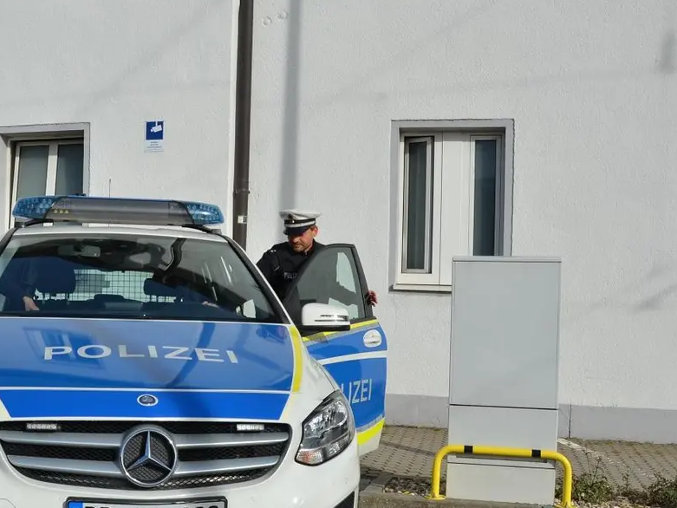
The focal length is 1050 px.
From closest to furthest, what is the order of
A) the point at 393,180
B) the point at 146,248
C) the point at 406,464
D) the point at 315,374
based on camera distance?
the point at 315,374 → the point at 146,248 → the point at 406,464 → the point at 393,180

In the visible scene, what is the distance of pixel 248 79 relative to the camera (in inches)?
416

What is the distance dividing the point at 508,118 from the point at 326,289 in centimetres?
442

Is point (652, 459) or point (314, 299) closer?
point (314, 299)

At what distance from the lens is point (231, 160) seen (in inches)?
416

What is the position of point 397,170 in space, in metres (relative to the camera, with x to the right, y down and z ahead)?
(0.56, -0.81, 10.42)

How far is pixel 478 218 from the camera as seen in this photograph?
10.5 metres

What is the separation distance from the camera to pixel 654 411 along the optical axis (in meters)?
9.83

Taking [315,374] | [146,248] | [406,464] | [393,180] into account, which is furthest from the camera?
[393,180]

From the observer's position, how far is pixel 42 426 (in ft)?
12.7

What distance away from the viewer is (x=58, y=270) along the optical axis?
5.40m

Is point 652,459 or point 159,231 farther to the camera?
point 652,459

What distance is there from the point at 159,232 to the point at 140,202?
0.90 feet

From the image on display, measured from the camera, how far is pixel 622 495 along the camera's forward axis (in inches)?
268

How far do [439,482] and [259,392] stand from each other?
2634 mm

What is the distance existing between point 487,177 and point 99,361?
6701 millimetres

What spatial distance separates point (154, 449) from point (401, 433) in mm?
5980

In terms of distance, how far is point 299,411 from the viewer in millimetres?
4251

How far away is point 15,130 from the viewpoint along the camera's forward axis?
11215 millimetres

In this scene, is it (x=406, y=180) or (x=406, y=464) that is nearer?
(x=406, y=464)

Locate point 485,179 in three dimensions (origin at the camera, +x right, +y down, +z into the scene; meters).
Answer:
(1.41, -0.71, 10.46)

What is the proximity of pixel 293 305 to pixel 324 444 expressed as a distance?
168cm

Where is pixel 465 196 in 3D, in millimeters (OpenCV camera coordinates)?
(1220, -555, 10479)
